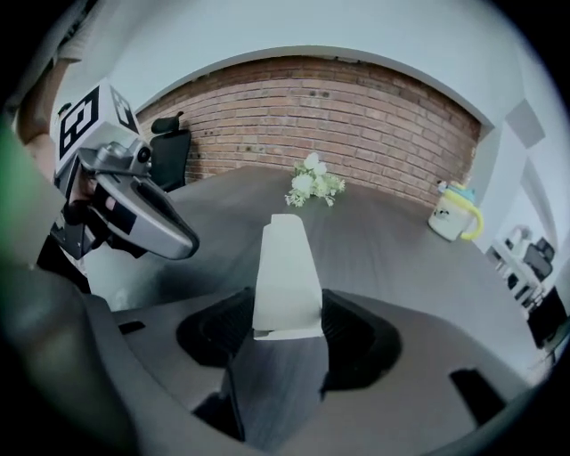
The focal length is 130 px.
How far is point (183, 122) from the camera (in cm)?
82.3
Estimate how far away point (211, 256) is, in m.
0.174
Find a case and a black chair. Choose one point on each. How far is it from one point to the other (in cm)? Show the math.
Case: at (285, 267), depth ≈ 12.1 cm
Black chair: at (170, 142), depth ≈ 72.7 cm
Gap in the image plane ≈ 109.5 cm
Depth gap = 72.7 - 12.1 = 60.6 cm
Total distance = √(gap in the image plane² + depth gap²) = √(109.5² + 60.6²) = 125.2 cm
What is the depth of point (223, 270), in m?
0.158
